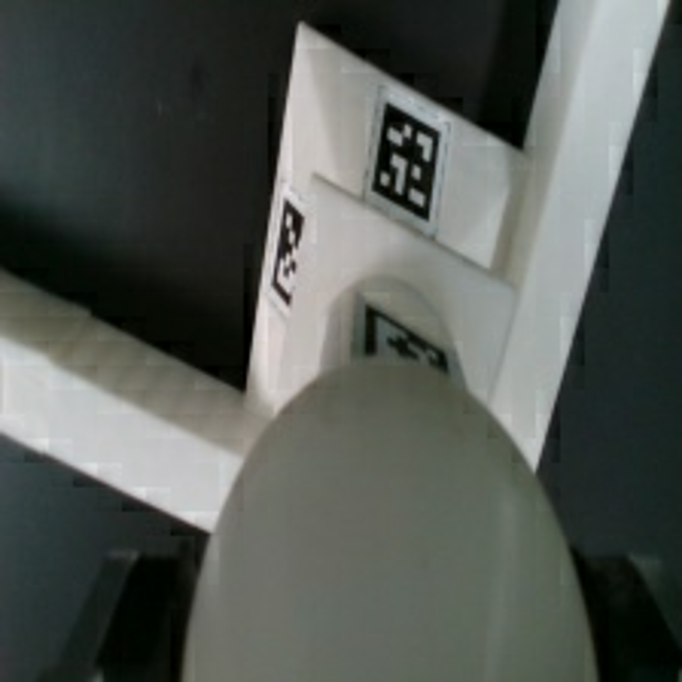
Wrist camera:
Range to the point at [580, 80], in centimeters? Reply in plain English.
The point at [580, 80] appears at a camera distance of 15.2cm.

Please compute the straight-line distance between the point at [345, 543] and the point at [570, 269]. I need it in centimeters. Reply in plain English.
Measured point to point, the point at [345, 543] and the point at [570, 269] are 12.7cm apart.

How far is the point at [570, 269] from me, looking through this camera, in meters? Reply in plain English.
The depth of the point at [570, 269] is 0.163m.

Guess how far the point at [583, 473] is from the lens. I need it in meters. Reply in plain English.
Relative to the camera, the point at [583, 473] sits at a depth of 0.210m.

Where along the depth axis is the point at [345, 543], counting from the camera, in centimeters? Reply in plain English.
The camera is separated from the point at [345, 543] by 6.7cm.

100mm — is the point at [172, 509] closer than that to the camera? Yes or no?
no

